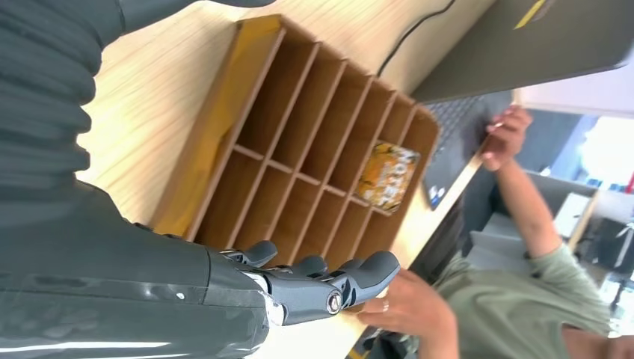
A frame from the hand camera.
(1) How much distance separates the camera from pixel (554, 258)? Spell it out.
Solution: Thirty-three inches.
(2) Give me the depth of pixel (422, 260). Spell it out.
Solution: Thirty-seven inches.
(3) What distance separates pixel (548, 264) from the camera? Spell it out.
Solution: Thirty-three inches.
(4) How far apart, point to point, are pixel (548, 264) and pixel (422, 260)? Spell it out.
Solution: Twelve inches.
